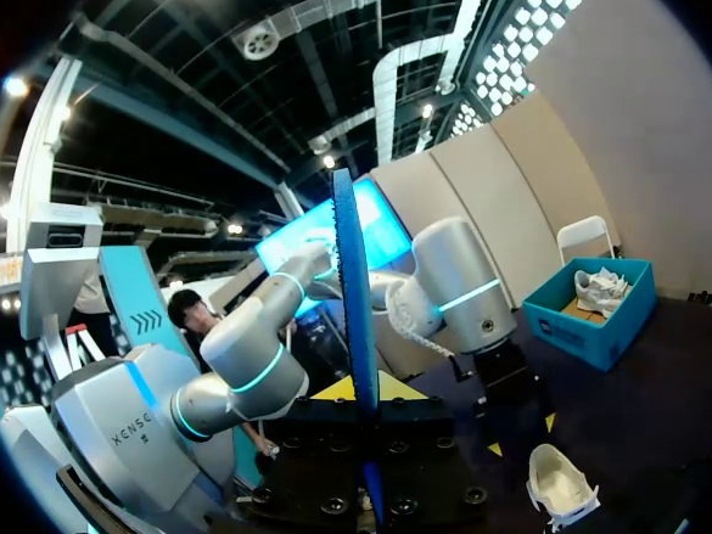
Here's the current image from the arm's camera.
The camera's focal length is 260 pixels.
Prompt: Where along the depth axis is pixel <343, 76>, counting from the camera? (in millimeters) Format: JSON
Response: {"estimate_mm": 3770}

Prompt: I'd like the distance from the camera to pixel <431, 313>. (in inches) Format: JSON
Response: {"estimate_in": 12.6}

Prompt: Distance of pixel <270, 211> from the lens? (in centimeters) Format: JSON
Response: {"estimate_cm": 574.3}

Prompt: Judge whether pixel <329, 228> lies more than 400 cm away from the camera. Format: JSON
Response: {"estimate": false}

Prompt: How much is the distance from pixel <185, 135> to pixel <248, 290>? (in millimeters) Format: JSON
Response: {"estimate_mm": 2832}

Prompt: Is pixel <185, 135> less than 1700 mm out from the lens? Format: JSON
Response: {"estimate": false}

